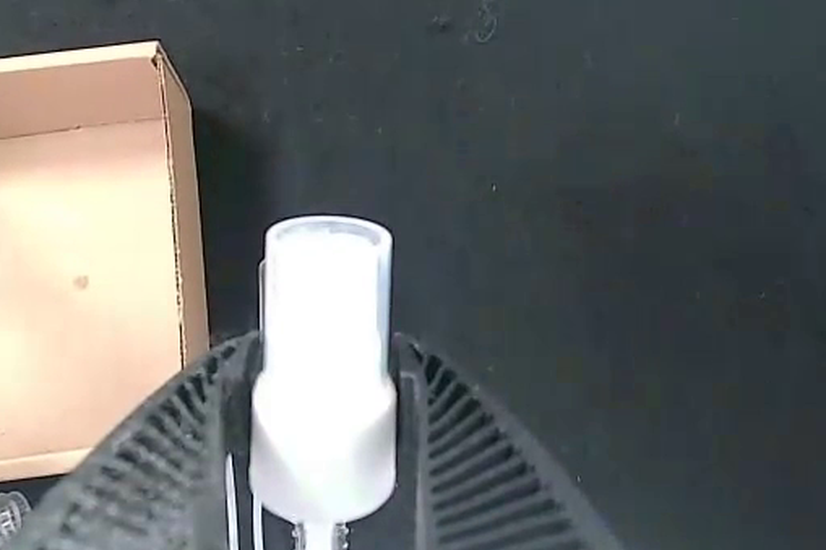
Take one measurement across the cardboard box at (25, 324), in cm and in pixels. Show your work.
Physical size ≈ 15.1 cm
Edges: (6, 61), (36, 474)
Apparent size = √((36 − 6)² + (474 − 61)²) = 414 px
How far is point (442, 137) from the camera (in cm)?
31.8
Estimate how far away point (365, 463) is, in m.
0.119
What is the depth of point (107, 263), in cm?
31.0
